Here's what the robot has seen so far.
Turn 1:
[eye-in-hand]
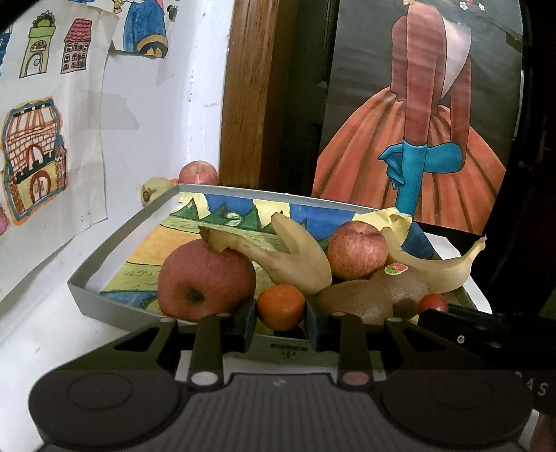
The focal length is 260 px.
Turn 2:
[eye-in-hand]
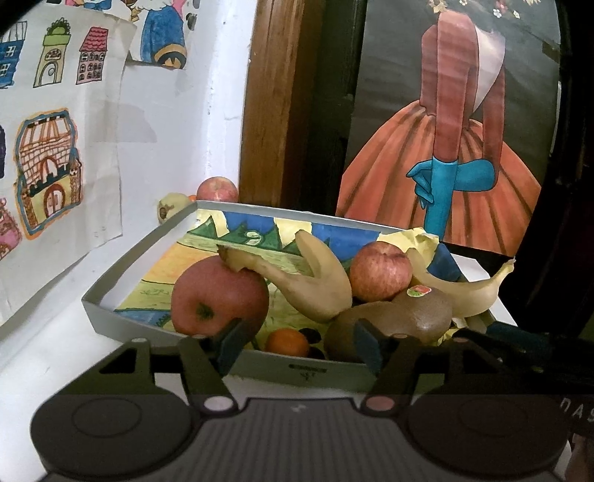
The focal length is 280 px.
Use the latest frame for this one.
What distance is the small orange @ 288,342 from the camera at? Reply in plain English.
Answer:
In camera coordinates, the small orange @ 288,342 has a depth of 18.6cm.
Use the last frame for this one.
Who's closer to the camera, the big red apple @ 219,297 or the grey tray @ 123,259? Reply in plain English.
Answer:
Of the two, the big red apple @ 219,297 and the grey tray @ 123,259, the one nearest the camera is the big red apple.
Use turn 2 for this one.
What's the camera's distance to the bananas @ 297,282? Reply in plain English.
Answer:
The camera is separated from the bananas @ 297,282 by 18.3cm.
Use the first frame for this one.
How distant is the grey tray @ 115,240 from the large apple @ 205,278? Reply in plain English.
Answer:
The distance of the large apple @ 205,278 from the grey tray @ 115,240 is about 14.8cm.
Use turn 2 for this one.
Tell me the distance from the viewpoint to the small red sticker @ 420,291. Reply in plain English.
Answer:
Seen from the camera, the small red sticker @ 420,291 lies at a depth of 21.6cm.
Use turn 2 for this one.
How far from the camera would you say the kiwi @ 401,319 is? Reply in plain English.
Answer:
The distance between the lens and the kiwi @ 401,319 is 17.7cm.
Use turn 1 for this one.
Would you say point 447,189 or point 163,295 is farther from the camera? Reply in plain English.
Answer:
Of point 447,189 and point 163,295, the more remote from the camera is point 447,189.
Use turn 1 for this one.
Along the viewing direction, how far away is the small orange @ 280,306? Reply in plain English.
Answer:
The small orange @ 280,306 lies at roughly 14.0cm from the camera.
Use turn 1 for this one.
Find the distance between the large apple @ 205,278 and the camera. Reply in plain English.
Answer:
The range from the camera to the large apple @ 205,278 is 15.3cm.
